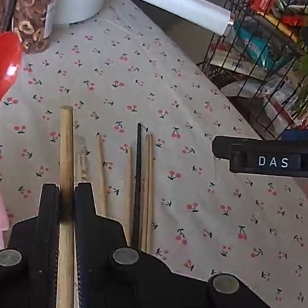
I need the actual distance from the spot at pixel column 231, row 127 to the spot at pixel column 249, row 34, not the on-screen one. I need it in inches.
8.9 in.
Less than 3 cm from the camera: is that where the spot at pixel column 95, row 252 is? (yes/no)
No.
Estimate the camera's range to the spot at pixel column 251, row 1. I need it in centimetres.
52.8 cm.
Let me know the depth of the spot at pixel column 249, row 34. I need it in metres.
0.575 m.
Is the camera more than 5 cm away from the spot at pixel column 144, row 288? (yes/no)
Yes.
